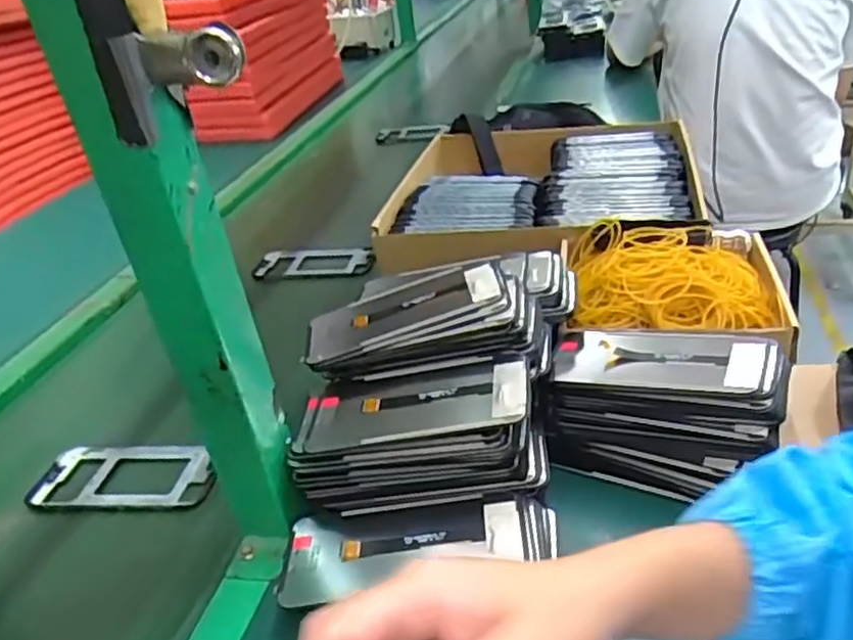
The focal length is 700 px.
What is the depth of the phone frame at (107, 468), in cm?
60.6
